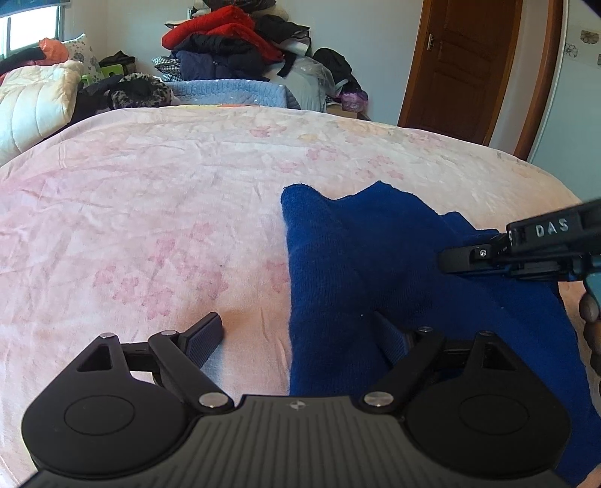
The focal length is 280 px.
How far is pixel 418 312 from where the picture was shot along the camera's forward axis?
0.499ft

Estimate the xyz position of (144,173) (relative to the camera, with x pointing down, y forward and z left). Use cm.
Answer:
(-7.7, 24.7, 15.4)

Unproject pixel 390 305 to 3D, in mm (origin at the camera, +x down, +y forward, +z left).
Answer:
(32, 154, -54)

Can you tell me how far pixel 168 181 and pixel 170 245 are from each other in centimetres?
9.2

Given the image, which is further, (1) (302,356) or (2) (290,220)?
(2) (290,220)

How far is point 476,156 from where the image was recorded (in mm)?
422

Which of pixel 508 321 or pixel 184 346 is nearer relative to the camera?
pixel 184 346

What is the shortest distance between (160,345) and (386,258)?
0.482ft

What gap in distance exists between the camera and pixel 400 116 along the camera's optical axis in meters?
1.892

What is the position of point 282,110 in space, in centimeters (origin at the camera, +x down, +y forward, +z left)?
(-23.7, 43.7, 2.6)

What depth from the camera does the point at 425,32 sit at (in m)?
1.395

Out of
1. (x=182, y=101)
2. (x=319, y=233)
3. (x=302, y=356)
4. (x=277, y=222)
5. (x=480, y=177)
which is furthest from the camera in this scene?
(x=182, y=101)

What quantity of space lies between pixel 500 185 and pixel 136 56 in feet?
8.617

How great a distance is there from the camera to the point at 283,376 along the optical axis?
0.411ft

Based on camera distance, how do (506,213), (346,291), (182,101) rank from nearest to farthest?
(346,291), (506,213), (182,101)

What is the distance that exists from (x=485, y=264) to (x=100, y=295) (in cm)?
24.3

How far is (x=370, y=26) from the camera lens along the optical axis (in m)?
1.467

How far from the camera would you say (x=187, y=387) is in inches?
2.52

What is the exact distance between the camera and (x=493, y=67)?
1.441 m

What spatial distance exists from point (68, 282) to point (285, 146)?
26.7 centimetres

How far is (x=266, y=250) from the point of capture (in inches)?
7.35

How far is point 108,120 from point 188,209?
1.048 ft

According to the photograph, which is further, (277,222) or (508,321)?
(277,222)
